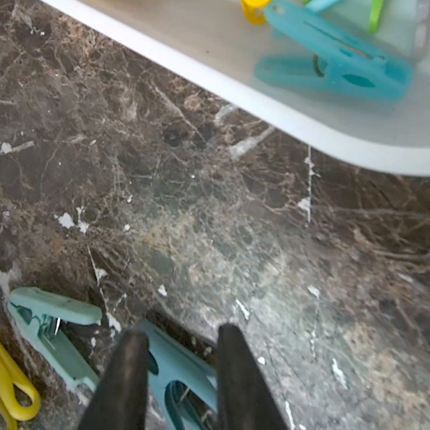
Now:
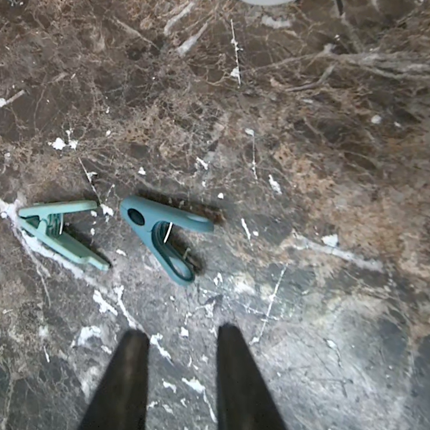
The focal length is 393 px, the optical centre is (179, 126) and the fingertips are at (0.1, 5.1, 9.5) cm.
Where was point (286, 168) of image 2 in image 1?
[359, 358]
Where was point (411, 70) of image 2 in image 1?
out of view
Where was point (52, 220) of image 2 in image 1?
[47, 321]
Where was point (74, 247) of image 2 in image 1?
[69, 356]
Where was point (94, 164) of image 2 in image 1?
[105, 260]
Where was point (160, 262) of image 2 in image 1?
[168, 420]
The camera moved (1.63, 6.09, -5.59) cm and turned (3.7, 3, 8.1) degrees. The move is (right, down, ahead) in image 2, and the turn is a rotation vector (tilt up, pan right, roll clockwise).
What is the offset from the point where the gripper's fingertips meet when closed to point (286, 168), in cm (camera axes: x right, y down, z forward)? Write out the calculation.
Match in image 1: (359, 358)
Lens distortion: small
With the camera's turn undone = (359, 358) rotated by (-3.7, -3, -8.1) degrees = (374, 360)
Disparity in y = 360 − 168 = 192 px
Pixels from centre = 360 − 126 = 234 px
Depth = (focal length × move down − pixels from centre × move ahead) / disparity = (393 × 6.09 − 234 × (-5.59)) / 192 = (2393.37 − (-1308.06)) / 192 = 3701.43 / 192 = 19.3 cm
Right of the camera ≈ 5.3 cm
Down from the camera ≈ 1.9 cm
From the fingertips = (right, down, depth) − fingertips = (5.3, 1.9, 19.3) − (0.1, 5.1, 9.5) = (5.2, -3.2, 9.8) cm
Between the fingers? no
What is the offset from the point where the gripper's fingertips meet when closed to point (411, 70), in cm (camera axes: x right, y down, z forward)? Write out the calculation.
Match in image 1: out of view, so can't triangulate
Depth ≈ 18.1 cm
Right of the camera ≈ 10.7 cm
Down from the camera ≈ -2.4 cm
From the fingertips = (right, down, depth) − fingertips = (10.7, -2.4, 18.1) − (0.1, 5.1, 9.5) = (10.6, -7.5, 8.6) cm
Between the fingers? no
